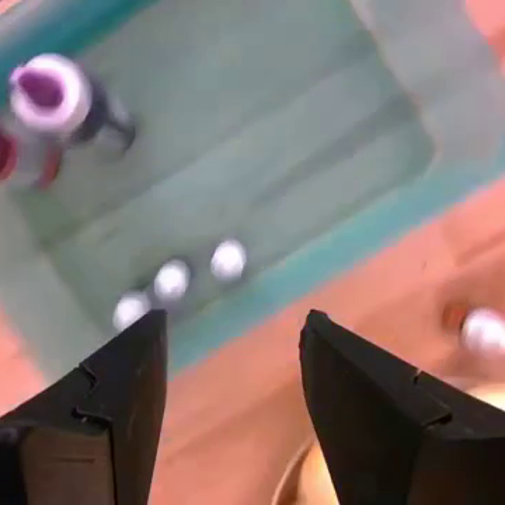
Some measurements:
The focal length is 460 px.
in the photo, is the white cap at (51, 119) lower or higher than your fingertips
Higher.
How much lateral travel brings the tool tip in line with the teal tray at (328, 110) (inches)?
2.5 inches right.
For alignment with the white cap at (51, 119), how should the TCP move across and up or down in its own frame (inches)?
2.7 inches left, then 1.8 inches up.
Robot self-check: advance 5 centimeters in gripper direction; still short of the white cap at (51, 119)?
Yes.
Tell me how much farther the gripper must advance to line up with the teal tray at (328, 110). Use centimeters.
18.1 centimeters.
